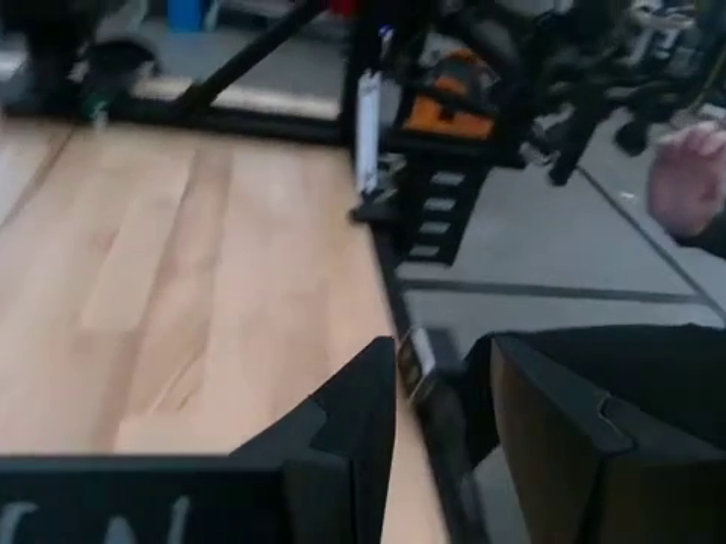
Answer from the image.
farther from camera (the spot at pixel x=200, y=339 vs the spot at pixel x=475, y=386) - the spot at pixel x=200, y=339
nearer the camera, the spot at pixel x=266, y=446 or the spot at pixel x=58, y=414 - the spot at pixel x=266, y=446
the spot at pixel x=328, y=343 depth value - 40cm
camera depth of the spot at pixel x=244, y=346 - 39cm
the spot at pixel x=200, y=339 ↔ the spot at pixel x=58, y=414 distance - 10cm
